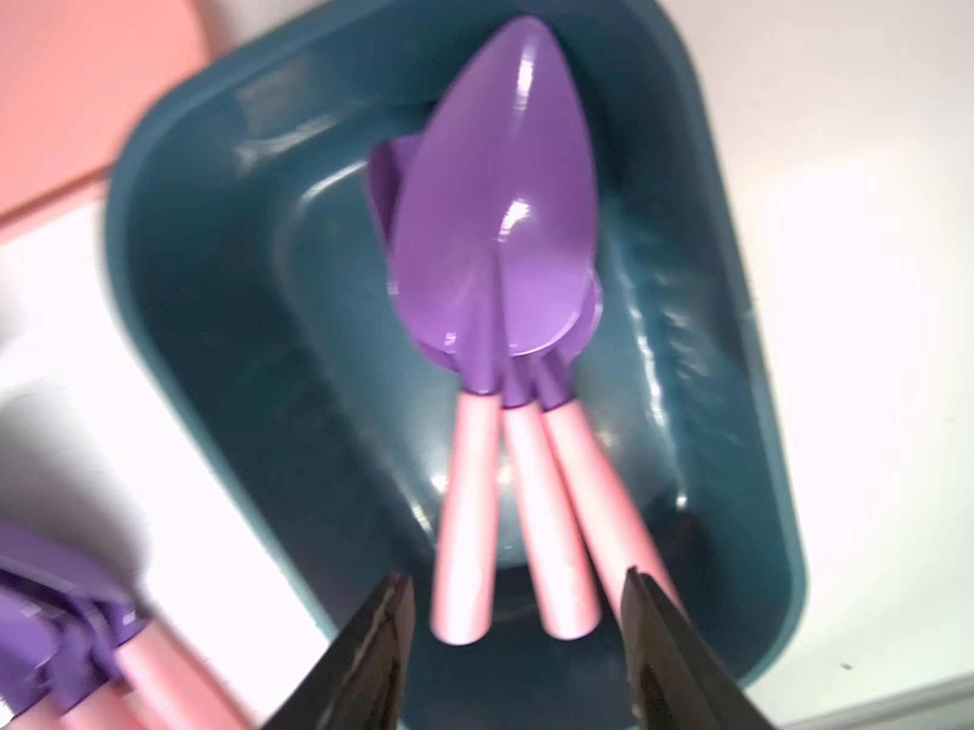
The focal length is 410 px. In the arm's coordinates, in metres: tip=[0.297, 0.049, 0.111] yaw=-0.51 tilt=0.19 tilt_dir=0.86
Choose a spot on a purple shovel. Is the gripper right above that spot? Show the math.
Purple shovel: at (493, 221)
Going straight down, the gripper lands at: (509, 450)
Gap right in the picture ≈ -0.005 m
Gap up in the picture ≈ 0.079 m
Picture right, in the arm's axes = (cos(yaw), sin(yaw)) = (cos(-0.51), sin(-0.51)) = (0.873, -0.488)
Picture up, in the arm's axes = (-sin(yaw), cos(yaw)) = (0.488, 0.873)
Move = gap right · picture right + gap up · picture up = -0.005 · (0.873, -0.488) + 0.079 · (0.488, 0.873) = (0.034, 0.071) m
Goal = tip + move = (0.297, 0.049) + (0.034, 0.071) = (0.331, 0.120) m
Length of the move = √(0.034² + 0.071²) = 0.079 m
Lined up (within 0.02 m)? 0.079 ≥ 0.02, so no
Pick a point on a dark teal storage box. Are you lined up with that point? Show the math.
Dark teal storage box: at (306, 393)
Going straight down, the gripper lands at: (509, 450)
Gap right in the picture ≈ -0.083 m
Gap up in the picture ≈ 0.015 m
Picture right, in the arm's axes = (cos(yaw), sin(yaw)) = (cos(-0.51), sin(-0.51)) = (0.873, -0.488)
Picture up, in the arm's axes = (-sin(yaw), cos(yaw)) = (0.488, 0.873)
Move = gap right · picture right + gap up · picture up = -0.083 · (0.873, -0.488) + 0.015 · (0.488, 0.873) = (-0.065, 0.054) m
Goal = tip + move = (0.297, 0.049) + (-0.065, 0.054) = (0.232, 0.103) m
Length of the move = √((-0.065)² + 0.054²) = 0.085 m
Lined up (within 0.02 m)? 0.085 ≥ 0.02, so no
